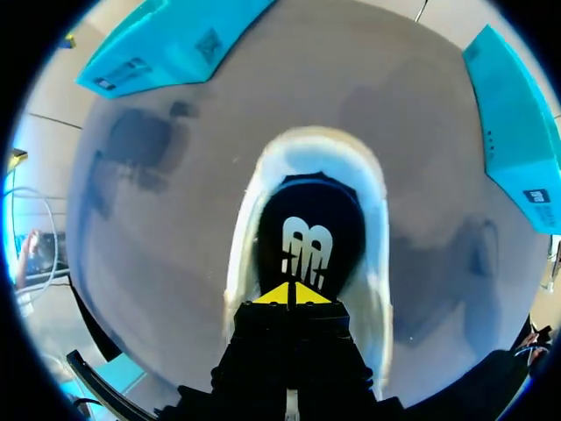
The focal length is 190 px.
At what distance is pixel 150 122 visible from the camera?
19.1 centimetres

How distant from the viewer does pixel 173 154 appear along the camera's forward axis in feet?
0.61

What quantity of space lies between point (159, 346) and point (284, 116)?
40.7 centimetres

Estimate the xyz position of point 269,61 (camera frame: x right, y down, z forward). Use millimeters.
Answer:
(-30, -196, 173)

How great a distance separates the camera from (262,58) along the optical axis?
174mm

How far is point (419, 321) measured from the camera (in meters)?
0.16

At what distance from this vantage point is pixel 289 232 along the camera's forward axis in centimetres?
10.0

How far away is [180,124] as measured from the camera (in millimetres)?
185

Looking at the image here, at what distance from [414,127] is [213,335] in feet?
1.16

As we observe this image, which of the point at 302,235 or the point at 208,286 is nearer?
the point at 302,235

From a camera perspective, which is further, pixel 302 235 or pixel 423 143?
pixel 423 143

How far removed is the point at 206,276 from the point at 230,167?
122mm

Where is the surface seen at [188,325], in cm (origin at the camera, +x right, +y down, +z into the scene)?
(-14.4, 15.1, 19.0)

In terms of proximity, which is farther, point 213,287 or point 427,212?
point 213,287

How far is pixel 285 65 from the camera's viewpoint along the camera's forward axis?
0.17 meters

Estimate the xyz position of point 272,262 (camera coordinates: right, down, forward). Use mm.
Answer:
(-13, 28, 109)

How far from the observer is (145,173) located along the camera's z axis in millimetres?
191

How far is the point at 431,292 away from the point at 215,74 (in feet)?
1.29

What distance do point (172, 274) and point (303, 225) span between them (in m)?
0.20

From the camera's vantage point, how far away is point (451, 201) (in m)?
0.16

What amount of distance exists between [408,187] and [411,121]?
8.1cm
